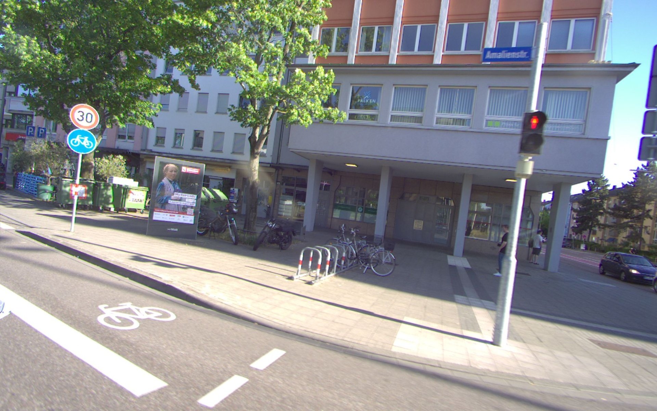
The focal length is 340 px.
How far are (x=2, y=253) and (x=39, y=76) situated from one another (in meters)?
12.6

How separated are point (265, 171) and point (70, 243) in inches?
717

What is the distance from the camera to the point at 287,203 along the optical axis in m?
24.9

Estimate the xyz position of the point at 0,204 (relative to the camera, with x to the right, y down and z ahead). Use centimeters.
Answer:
(-1330, -38, 1363)

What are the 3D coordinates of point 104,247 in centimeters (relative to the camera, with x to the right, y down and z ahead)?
(-501, 69, 750)

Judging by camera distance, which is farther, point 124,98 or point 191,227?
point 124,98

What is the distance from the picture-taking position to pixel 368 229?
74.9 ft

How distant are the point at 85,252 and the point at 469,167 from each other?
541 inches

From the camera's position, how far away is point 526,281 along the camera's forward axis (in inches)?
467

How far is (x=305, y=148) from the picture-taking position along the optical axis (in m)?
16.9

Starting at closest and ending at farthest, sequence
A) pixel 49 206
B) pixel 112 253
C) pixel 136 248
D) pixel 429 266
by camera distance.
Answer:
pixel 112 253, pixel 136 248, pixel 429 266, pixel 49 206

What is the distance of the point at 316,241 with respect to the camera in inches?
618

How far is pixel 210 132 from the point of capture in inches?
1064

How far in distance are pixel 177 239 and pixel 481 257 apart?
14911 millimetres

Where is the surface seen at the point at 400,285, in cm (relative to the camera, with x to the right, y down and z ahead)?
(177, 169, 845)

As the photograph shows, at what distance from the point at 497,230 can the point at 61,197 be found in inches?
903

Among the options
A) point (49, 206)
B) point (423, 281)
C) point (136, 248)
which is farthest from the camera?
point (49, 206)

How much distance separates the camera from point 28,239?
7.73 meters

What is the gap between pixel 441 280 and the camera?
10.1 metres

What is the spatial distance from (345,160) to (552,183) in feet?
32.9

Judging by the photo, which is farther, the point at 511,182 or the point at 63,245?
the point at 511,182

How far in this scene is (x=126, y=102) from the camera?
1691 cm

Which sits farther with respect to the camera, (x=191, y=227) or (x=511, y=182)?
(x=511, y=182)
